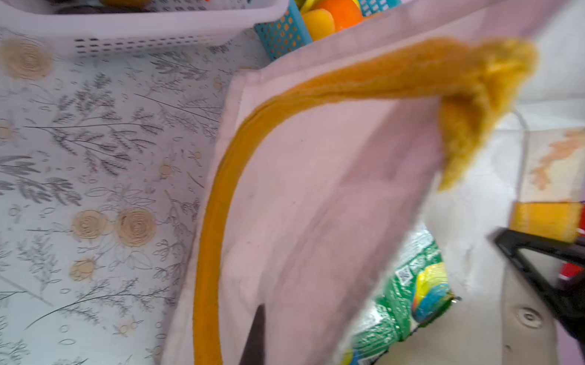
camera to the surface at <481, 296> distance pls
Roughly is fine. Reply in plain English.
From the lens, the surface at <481, 296> is about 0.22 m away.
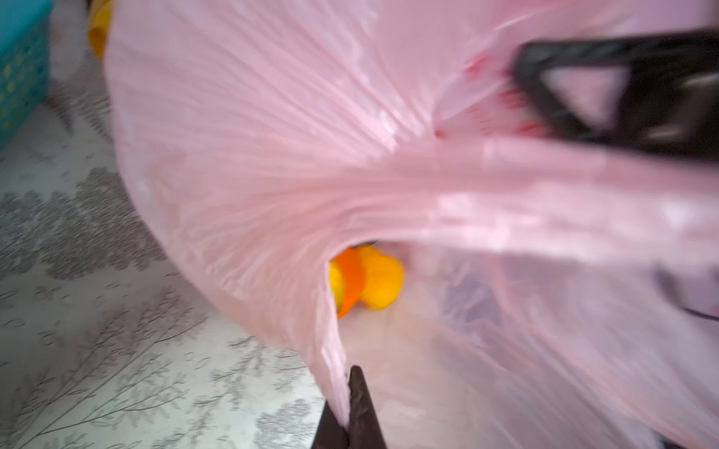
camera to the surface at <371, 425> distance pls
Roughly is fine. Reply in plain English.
From the lens, the surface at <371, 425> is about 0.07 m away.
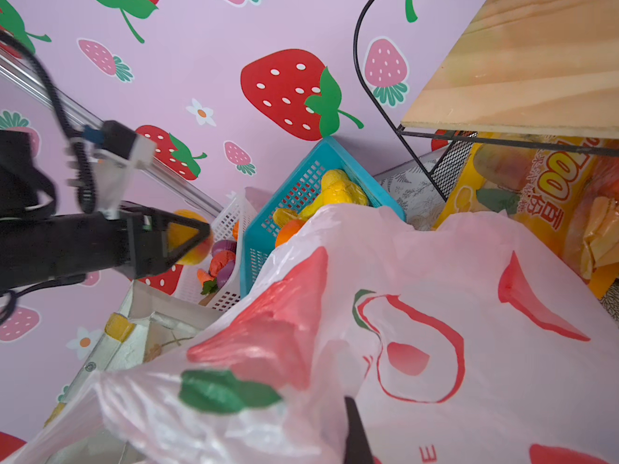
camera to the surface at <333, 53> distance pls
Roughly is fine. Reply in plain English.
From the lens, the surface at <333, 53> is about 0.47 m away.
